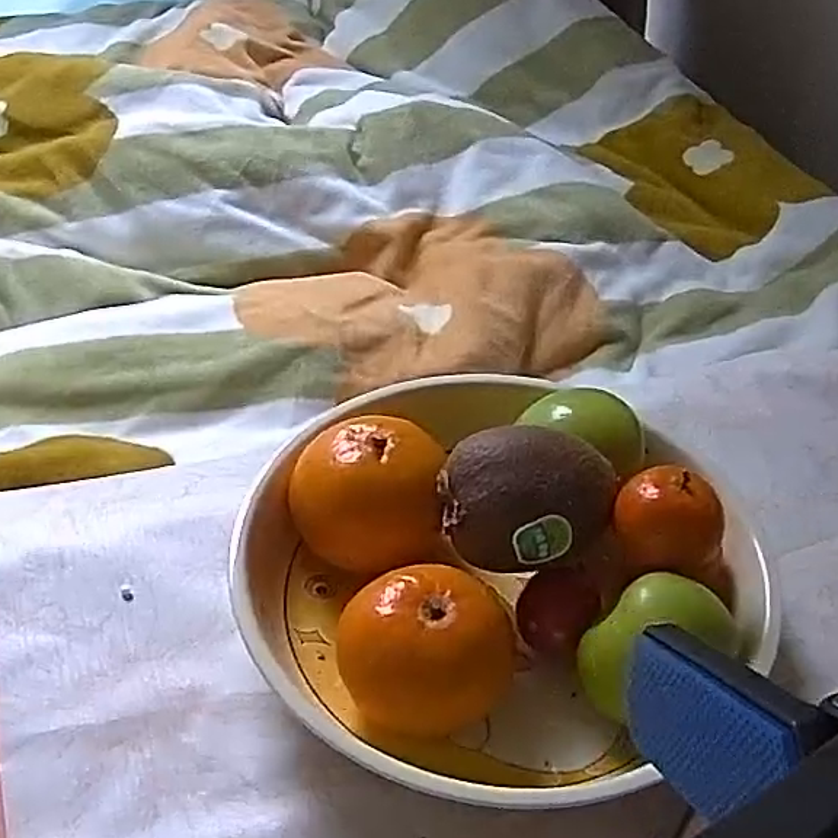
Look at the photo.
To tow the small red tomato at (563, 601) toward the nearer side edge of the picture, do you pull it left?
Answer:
No
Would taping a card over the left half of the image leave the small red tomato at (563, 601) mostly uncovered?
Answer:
Yes
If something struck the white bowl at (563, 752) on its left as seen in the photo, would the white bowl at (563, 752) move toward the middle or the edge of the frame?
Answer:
The edge
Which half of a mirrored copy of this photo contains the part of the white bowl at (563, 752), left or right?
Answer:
Left
